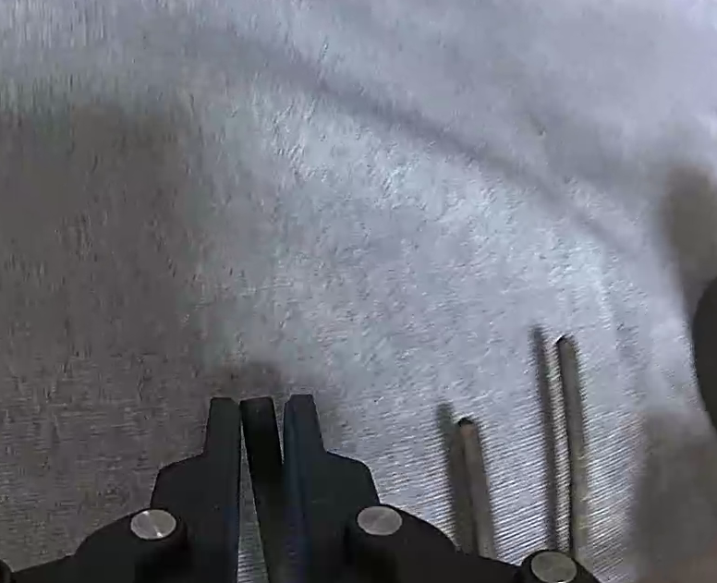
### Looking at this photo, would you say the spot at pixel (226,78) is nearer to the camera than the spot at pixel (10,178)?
No

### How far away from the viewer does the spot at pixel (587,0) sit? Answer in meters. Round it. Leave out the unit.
0.24

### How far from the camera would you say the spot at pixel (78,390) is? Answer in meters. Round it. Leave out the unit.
0.13

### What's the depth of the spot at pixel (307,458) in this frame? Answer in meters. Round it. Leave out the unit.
0.10

